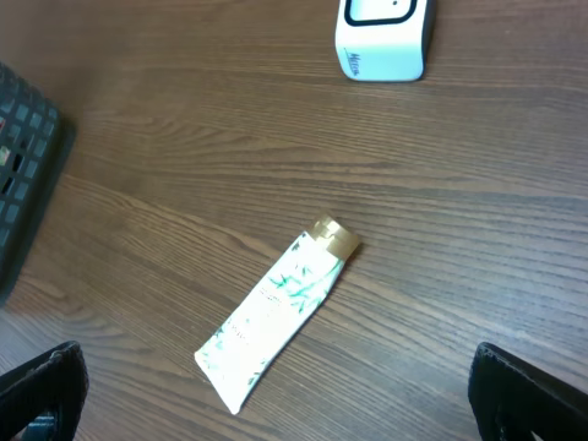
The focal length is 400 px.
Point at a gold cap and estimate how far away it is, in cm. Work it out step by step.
Pixel: (341, 243)
Edges: (313, 222), (352, 250)
Size in the image = √((352 - 313)² + (250 - 222)²) = 48 px
Actual size ≈ 4.5 cm
Depth = focal length × actual size / size in the image = 400 × 4.5 / 48 = 37.5 cm
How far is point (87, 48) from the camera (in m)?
0.754
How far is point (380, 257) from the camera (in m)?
0.383
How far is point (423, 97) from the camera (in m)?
0.417
